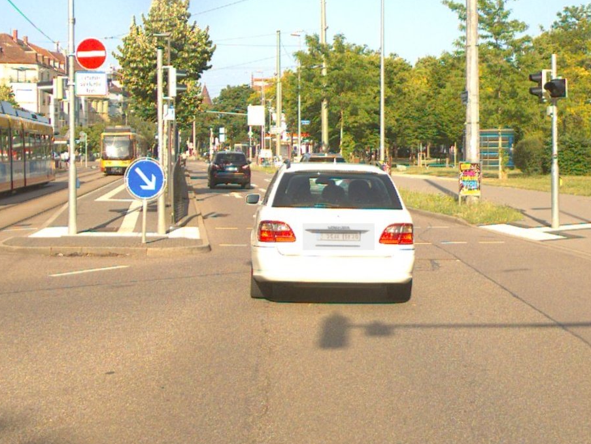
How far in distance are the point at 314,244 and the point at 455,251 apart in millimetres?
6934

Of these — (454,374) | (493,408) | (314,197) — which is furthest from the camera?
(314,197)

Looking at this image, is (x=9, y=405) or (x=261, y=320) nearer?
(x=9, y=405)

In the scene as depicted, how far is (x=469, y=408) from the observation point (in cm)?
643

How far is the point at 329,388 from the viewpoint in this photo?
23.2 feet

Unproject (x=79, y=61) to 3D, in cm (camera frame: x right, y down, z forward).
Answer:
(-419, -297, 2063)

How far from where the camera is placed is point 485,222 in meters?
23.4

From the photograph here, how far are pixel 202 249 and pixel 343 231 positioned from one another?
6934 millimetres

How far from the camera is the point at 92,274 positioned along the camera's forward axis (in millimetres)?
13697

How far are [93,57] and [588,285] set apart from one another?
459 inches

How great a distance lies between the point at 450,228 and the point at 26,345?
14367 mm

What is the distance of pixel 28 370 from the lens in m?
7.69

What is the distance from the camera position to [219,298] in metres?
11.4

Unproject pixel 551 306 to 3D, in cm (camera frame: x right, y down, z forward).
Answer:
(265, 84, 1087)

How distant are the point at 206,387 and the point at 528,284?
21.7 ft

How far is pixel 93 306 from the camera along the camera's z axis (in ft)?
35.6

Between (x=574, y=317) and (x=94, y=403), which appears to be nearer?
(x=94, y=403)

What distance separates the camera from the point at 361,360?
797 centimetres

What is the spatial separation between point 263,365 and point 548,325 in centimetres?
319

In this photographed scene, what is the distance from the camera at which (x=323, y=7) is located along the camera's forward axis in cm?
5987

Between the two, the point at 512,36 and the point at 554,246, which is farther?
the point at 512,36

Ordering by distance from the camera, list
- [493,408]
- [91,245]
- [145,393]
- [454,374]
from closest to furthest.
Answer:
[493,408], [145,393], [454,374], [91,245]

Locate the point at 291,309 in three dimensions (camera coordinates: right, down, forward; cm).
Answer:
(-3, 83, 1065)
